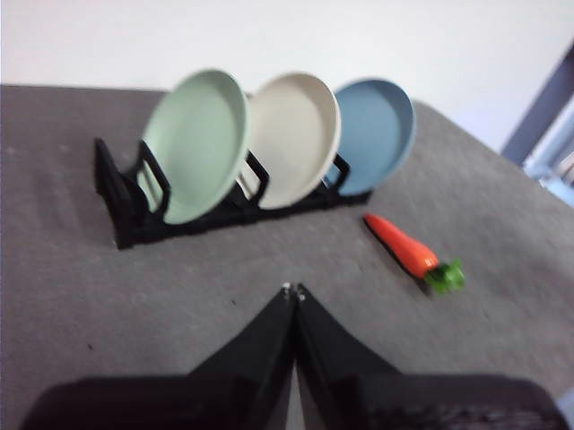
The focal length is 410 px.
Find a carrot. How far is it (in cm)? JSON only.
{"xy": [415, 255], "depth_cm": 56.2}
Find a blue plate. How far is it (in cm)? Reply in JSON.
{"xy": [378, 112], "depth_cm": 66.9}
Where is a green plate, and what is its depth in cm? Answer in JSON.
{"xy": [195, 130], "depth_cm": 53.0}
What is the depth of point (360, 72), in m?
1.025
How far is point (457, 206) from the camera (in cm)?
76.0
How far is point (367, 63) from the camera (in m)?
1.017
